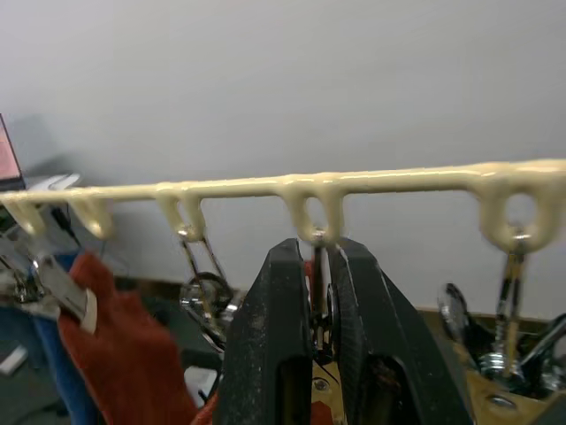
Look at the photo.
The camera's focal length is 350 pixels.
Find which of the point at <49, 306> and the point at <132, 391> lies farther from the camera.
point at <132, 391>
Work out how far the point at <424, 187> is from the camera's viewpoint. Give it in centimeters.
8.9
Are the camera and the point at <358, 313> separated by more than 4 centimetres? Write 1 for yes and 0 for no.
1
